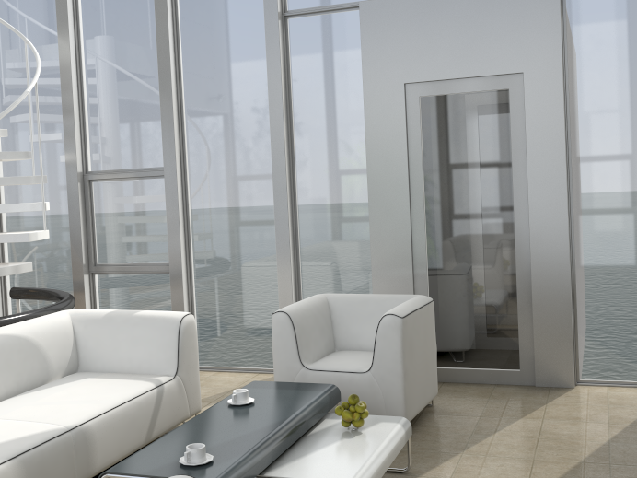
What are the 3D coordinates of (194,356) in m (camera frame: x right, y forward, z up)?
(-0.74, 4.91, -0.71)

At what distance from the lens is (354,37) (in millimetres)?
5882

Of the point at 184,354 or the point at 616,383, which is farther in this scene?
the point at 616,383

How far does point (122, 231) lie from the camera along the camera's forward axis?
6641 mm

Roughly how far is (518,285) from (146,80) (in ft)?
10.7

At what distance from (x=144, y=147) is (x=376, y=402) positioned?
3068mm

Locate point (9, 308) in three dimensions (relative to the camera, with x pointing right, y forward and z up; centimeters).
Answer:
(-270, 708, -61)

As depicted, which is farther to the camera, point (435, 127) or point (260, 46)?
point (260, 46)

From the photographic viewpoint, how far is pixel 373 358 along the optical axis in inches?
181

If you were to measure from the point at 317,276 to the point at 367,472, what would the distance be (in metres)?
2.87

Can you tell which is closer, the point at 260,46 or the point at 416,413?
the point at 416,413

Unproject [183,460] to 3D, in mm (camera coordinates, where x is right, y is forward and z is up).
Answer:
(-521, 3162, -852)

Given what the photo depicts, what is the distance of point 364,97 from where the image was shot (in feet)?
19.0

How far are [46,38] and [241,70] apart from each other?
5.98ft

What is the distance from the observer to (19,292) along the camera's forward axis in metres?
6.65

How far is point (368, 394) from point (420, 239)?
1.50 metres

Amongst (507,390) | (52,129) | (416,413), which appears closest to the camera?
(416,413)

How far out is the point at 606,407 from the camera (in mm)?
5010

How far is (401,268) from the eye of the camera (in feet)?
19.0

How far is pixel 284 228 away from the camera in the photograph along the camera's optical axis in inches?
238

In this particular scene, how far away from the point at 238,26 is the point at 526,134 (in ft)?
7.57

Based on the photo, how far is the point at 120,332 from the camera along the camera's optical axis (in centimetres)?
488

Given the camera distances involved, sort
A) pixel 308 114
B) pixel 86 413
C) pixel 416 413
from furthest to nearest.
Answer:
pixel 308 114 → pixel 416 413 → pixel 86 413
